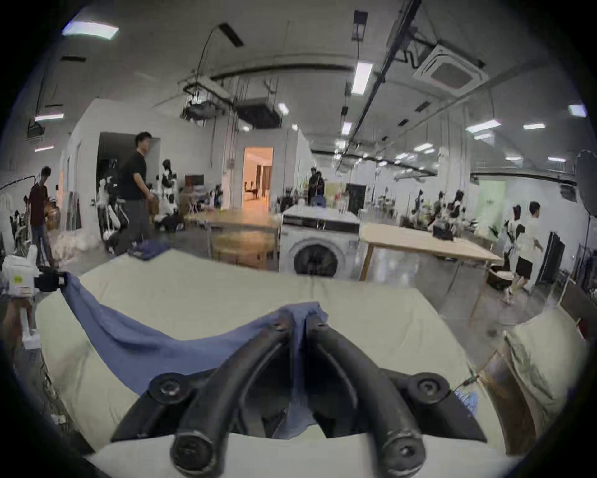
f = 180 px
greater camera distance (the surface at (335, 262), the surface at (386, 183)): The surface at (386, 183)
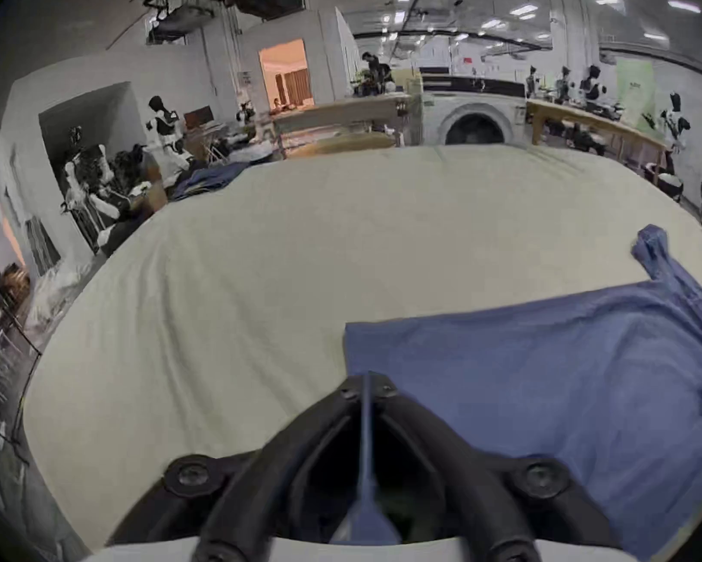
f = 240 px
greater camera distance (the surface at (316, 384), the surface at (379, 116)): The surface at (379, 116)
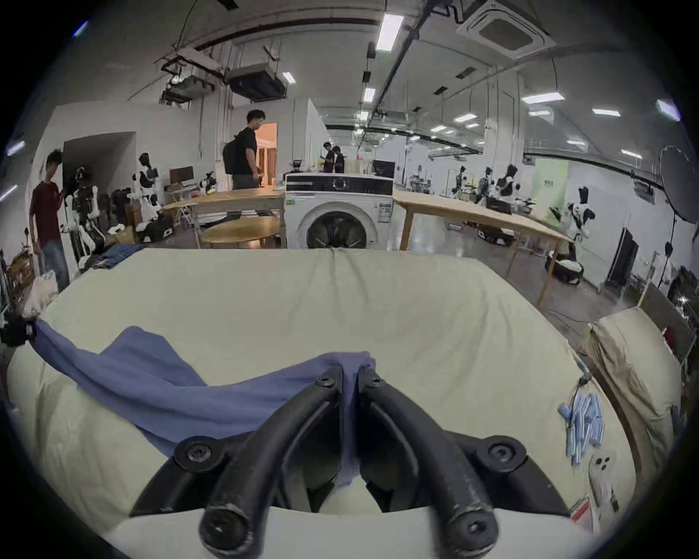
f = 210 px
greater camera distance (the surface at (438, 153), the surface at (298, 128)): The surface at (438, 153)
